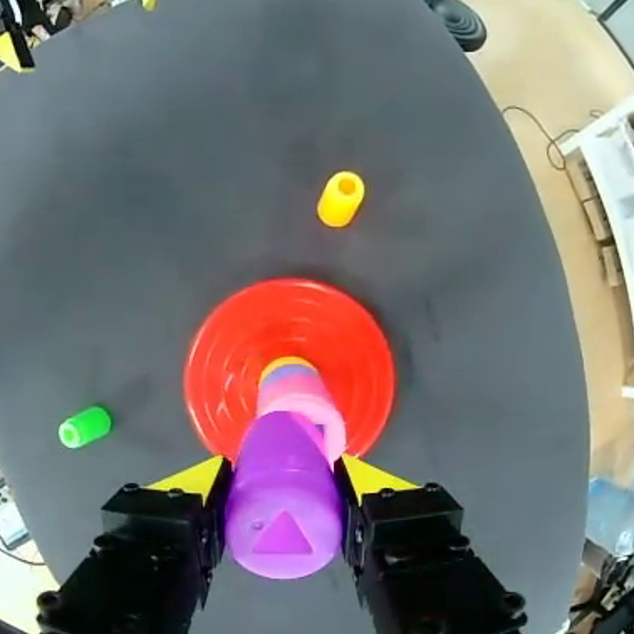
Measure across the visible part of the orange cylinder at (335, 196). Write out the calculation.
True size ≈ 3.2 cm
Endpoints: (322, 190), (360, 209)
Apparent size = √((360 - 322)² + (209 - 190)²) = 42 px
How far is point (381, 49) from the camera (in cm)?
29.4
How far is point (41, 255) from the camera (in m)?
0.290
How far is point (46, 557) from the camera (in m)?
0.283
